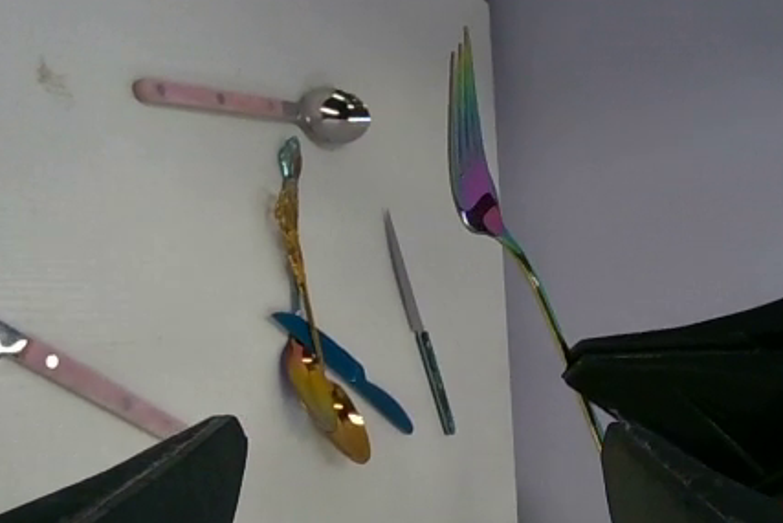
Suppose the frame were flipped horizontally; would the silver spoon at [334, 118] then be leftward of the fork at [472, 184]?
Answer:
no
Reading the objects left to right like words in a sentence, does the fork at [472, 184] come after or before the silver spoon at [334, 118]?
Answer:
after
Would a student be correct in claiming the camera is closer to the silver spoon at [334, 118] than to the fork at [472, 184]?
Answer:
no
